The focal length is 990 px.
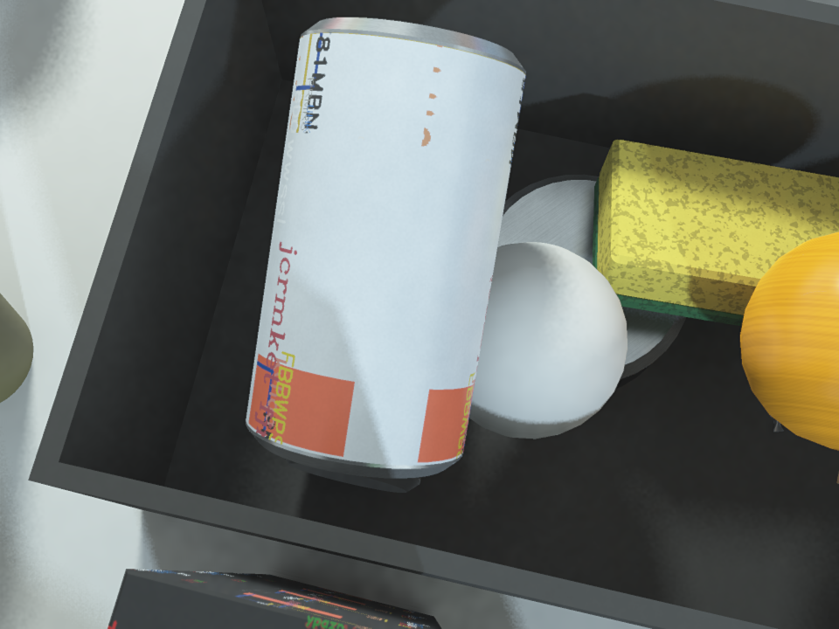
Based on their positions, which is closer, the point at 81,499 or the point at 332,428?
the point at 332,428

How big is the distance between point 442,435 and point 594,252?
119mm

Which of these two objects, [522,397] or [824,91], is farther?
[824,91]

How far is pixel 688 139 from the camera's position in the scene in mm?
406

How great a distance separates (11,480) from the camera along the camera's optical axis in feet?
1.288

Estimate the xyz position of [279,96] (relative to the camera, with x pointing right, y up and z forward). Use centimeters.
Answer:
(-6.2, 9.6, 43.4)

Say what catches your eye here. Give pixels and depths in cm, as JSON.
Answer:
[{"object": "can", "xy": [383, 246], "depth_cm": 26.0}]

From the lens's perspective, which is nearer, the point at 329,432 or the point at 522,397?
the point at 329,432

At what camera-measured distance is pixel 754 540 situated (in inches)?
15.20

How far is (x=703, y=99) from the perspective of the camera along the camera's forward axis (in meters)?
0.374

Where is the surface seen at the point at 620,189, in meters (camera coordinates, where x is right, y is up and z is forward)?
(0.071, 0.044, 0.350)

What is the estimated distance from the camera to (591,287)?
1.032 ft

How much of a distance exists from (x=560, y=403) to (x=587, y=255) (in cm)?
8.8

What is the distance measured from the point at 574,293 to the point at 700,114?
4.75 inches

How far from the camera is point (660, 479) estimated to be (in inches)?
15.43

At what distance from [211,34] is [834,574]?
0.306 metres

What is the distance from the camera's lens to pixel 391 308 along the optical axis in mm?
262

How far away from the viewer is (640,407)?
1.310 ft
